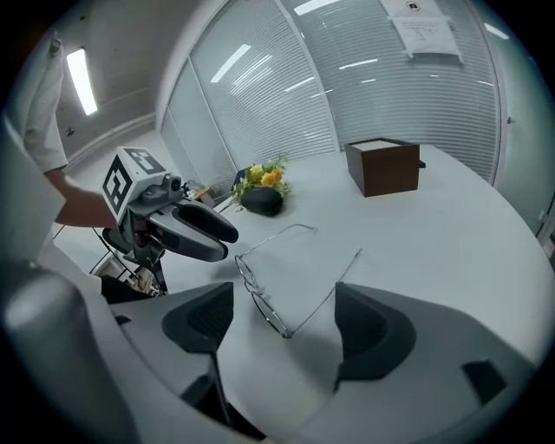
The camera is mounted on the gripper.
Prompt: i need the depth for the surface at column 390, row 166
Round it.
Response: It's 20 centimeters away.

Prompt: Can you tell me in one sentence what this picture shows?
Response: A pair of glasses lies open on a table between the jaws of a gripper, with another gripper on the left and a box and some flowers further back.

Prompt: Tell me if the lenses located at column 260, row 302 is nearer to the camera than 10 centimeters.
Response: no

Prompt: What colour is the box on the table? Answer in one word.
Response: Brown

